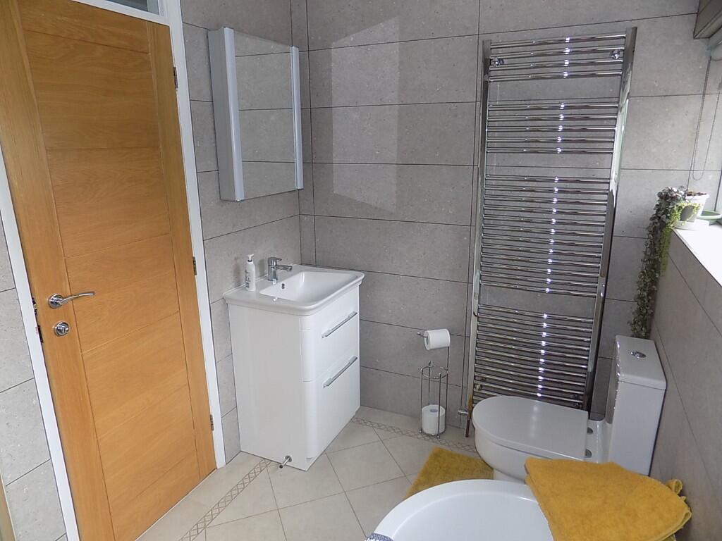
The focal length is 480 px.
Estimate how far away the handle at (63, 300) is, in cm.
155.7
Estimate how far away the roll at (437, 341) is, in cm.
249.7
